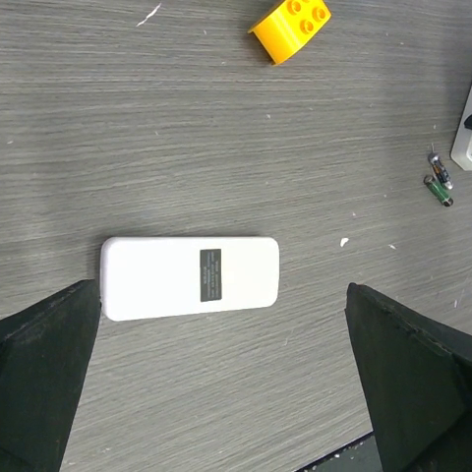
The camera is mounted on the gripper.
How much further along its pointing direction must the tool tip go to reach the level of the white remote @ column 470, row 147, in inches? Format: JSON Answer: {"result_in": 10.7}
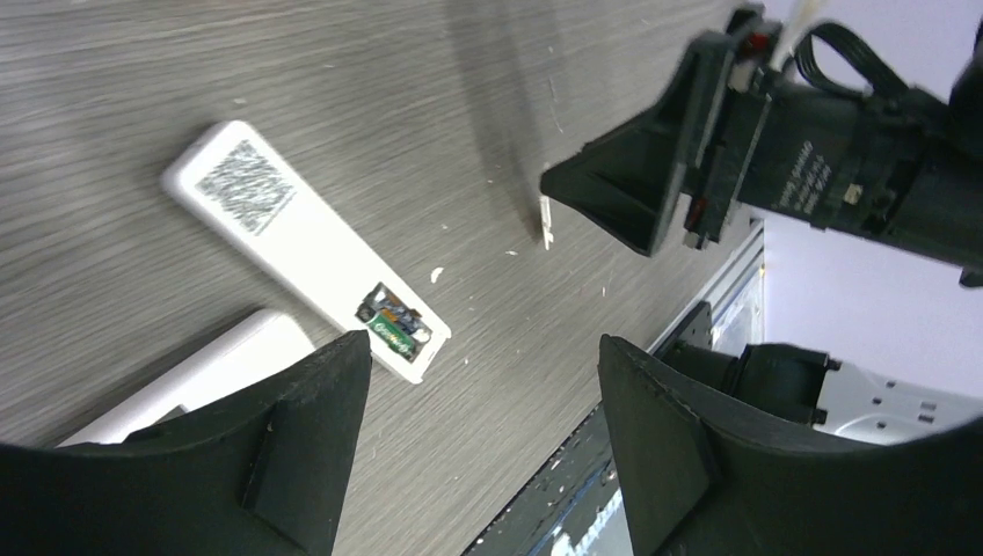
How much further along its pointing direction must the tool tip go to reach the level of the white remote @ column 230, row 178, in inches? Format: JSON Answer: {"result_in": 2.6}
